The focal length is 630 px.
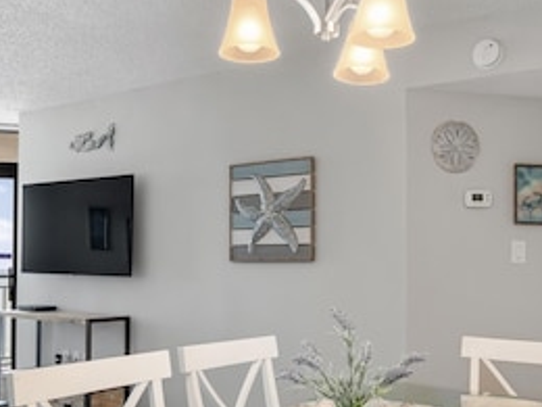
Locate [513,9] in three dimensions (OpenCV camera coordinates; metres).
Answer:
(1.11, -0.87, 3.03)

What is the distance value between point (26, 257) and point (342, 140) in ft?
9.38

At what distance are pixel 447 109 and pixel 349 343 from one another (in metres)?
2.33

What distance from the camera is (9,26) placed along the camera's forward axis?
3282 millimetres

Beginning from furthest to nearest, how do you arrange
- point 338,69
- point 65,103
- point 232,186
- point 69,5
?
point 65,103
point 232,186
point 69,5
point 338,69

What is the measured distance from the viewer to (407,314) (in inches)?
127

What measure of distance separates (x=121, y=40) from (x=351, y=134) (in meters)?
1.33

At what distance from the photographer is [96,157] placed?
4.65 meters

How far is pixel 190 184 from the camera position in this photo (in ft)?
13.5

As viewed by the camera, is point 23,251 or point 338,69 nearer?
point 338,69

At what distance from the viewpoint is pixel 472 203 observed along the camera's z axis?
10.9ft

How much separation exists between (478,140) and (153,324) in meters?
2.35

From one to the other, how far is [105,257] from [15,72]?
4.35 ft

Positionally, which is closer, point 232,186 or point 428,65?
point 428,65

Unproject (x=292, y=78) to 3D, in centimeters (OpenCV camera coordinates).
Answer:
(12, -70, 375)

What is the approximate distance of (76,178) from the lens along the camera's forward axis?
478 centimetres

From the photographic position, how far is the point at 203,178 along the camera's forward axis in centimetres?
405

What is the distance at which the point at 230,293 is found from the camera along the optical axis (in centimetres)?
386

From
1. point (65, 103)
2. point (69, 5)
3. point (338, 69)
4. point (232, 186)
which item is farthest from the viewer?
point (65, 103)

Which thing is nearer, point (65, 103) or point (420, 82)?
point (420, 82)

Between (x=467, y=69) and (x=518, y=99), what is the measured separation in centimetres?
46

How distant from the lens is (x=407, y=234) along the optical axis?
10.7ft

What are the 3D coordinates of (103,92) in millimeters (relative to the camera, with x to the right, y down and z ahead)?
(-1182, -758, 4563)
